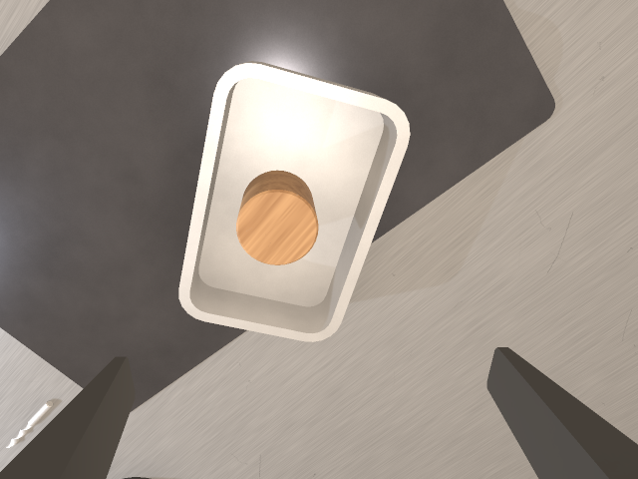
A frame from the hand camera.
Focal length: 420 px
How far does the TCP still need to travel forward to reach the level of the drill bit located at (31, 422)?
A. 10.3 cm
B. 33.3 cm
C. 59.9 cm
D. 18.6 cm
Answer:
D
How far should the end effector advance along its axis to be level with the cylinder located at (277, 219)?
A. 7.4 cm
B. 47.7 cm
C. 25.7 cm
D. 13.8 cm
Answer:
D
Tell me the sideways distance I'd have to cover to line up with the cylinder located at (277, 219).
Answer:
left: 1.0 cm
